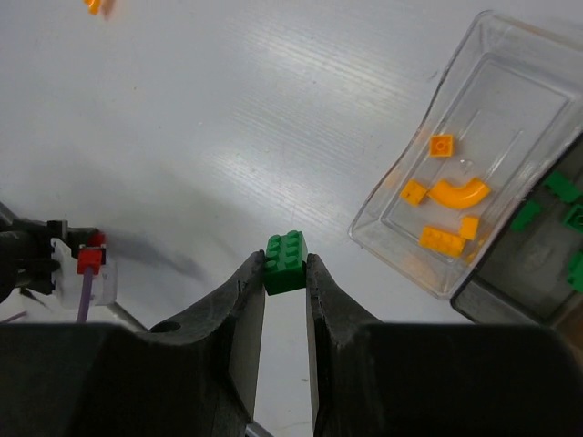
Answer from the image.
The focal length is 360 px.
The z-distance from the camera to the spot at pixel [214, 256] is 15.6 in.
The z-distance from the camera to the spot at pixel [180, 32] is 14.7 in.
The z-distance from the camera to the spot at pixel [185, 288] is 16.7 in.
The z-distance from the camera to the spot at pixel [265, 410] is 3.3 in.
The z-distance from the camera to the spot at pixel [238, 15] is 13.4 in.
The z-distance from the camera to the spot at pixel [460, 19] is 10.2 in.
